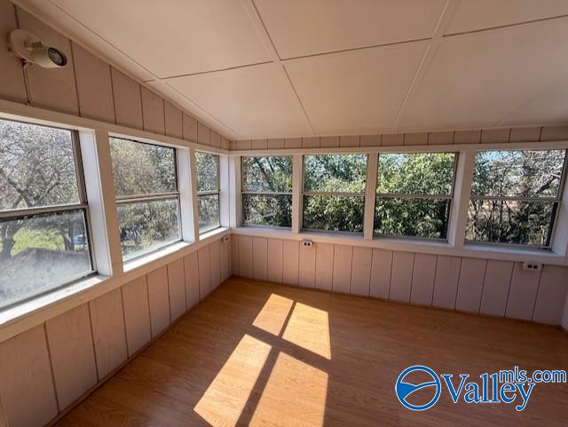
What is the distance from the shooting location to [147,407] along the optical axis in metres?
1.54

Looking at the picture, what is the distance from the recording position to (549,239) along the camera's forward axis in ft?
8.09

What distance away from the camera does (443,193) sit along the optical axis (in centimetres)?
269

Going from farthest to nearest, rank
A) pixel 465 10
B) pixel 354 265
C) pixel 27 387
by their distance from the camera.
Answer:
pixel 354 265 > pixel 27 387 > pixel 465 10

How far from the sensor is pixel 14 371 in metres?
1.24

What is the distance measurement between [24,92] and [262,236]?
101 inches

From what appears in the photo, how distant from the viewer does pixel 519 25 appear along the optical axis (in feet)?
3.51

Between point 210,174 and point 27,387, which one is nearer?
point 27,387

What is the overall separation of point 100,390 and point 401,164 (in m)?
3.47

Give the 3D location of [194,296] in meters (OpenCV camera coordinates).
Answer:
(-1.06, 0.99, 2.72)

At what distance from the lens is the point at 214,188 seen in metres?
3.24

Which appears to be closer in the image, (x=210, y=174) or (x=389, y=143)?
(x=389, y=143)

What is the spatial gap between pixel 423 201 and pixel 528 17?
1.97m

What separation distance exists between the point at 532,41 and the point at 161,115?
2508 millimetres

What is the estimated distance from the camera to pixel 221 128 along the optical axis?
2756mm

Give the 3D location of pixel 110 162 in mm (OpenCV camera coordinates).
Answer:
(-1230, -365, 1625)

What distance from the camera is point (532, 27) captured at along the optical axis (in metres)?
1.08

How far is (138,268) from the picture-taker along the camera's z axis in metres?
1.90

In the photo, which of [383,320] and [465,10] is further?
[383,320]

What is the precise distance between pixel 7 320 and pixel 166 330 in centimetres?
130

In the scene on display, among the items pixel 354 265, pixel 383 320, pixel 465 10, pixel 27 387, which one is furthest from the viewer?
pixel 354 265

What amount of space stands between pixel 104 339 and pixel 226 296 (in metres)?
1.41

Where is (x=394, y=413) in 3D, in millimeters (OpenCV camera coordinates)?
(737, 1333, 1529)
